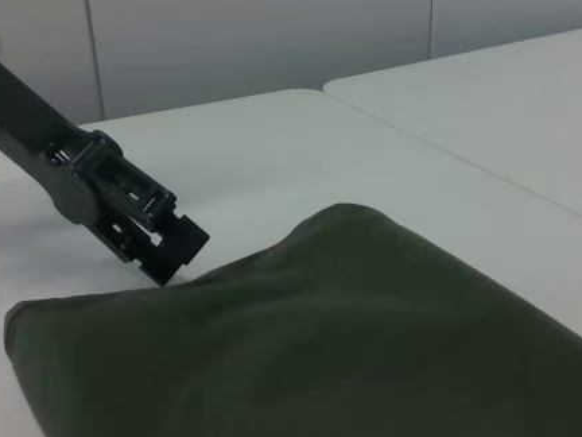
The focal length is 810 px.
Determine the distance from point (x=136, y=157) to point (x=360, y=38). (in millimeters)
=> 384
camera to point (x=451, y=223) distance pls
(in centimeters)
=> 54.6
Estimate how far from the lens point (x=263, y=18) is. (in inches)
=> 35.9
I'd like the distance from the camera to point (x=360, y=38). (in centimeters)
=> 96.7
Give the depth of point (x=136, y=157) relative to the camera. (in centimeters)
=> 69.2
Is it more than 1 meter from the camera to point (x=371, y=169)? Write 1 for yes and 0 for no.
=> 0
